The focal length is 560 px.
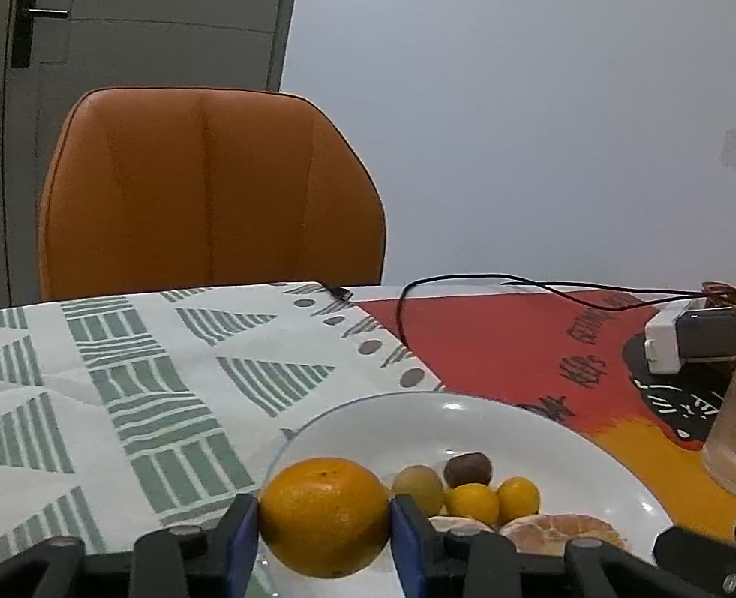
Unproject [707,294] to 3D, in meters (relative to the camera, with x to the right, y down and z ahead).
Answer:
(0.374, -0.017, 0.535)

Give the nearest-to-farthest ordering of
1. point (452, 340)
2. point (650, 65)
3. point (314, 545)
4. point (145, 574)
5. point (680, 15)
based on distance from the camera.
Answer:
point (145, 574) → point (314, 545) → point (452, 340) → point (680, 15) → point (650, 65)

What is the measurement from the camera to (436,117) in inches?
43.35

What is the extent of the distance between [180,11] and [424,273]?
1007 millimetres

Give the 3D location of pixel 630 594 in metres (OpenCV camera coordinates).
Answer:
(0.046, 0.048, 0.078)

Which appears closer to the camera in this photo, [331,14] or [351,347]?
[351,347]

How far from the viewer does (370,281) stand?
79.5cm

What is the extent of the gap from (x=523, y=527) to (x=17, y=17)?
1.562 metres

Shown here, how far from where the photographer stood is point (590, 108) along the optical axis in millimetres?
805

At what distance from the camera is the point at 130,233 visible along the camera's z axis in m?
0.599

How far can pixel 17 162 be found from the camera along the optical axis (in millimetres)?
1270

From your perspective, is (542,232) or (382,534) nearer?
(382,534)

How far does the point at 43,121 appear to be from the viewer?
1.272 meters

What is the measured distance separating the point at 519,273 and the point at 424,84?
1.506 feet

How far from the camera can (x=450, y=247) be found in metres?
1.110

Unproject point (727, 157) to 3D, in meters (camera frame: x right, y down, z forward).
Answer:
(0.483, -0.205, 0.623)

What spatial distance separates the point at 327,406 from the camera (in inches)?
13.26

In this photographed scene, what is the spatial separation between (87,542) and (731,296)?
0.638 metres

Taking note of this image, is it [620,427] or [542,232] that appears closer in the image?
[620,427]

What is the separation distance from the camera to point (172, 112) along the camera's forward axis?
658 millimetres

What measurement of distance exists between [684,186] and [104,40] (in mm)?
1392

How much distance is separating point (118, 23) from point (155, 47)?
0.131 metres

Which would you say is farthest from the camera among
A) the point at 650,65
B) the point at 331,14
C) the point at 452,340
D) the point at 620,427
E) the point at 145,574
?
the point at 331,14
